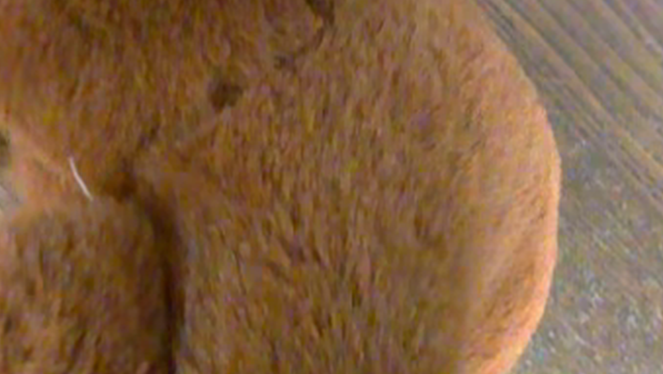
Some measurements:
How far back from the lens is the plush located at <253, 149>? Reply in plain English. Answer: The picture puts the plush located at <253, 149> at a depth of 2.7 inches.
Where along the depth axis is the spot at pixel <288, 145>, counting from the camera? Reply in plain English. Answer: The distance between the lens and the spot at pixel <288, 145> is 2.7 inches.
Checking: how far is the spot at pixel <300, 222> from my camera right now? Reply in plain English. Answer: The distance between the lens and the spot at pixel <300, 222> is 2.7 inches.
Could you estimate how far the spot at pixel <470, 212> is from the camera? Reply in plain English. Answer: The depth at the spot at pixel <470, 212> is 3.1 inches.
